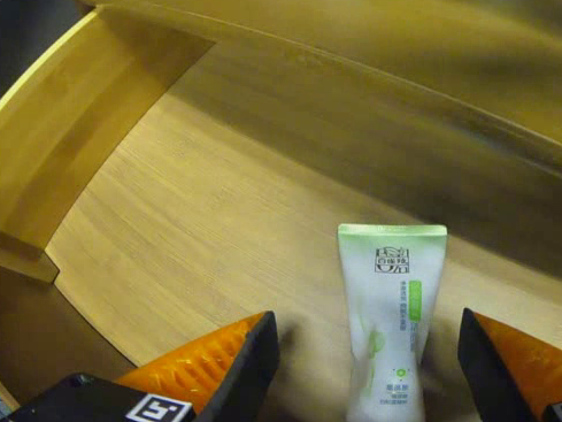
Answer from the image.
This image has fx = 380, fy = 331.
Operator: Please tell me the depth of point [178, 64] as seen from the camera.
(a) 0.456 metres (b) 0.265 metres (c) 0.089 metres (d) 0.154 metres
Robot: b
Operator: How far are point [160, 324] and point [453, 306] from each other?
(a) 0.230 metres (b) 0.342 metres (c) 0.154 metres
Robot: c
Operator: Say the depth of point [367, 200].
(a) 0.198 metres (b) 0.834 metres (c) 0.407 metres (d) 1.709 metres
Robot: a
Operator: depth from camera for point [160, 324]
(a) 0.195 metres (b) 0.306 metres
Robot: a
Operator: Check: point [457, 104] nearer than 0.05 metres to camera?
(a) Yes (b) No
Robot: b
Operator: Does point [209, 345] appear closer to the camera than point [453, 306] in this picture?
(a) No (b) Yes
Robot: b
